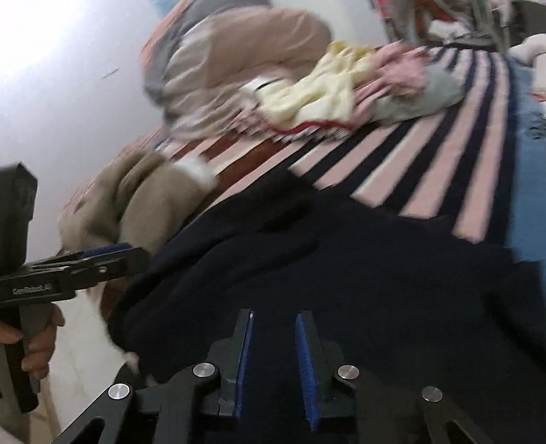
[INFO] camera-to-surface at 403,129 distance: 17.6 inches.
[INFO] the surface at 96,346 behind the surface at 232,413 (depth): 38.3 inches.
[INFO] the surface at 78,151 depth (from camera): 71.0 inches.
[INFO] estimated 3D distance, the surface at 232,413 to the surface at 81,348: 59.6 inches.
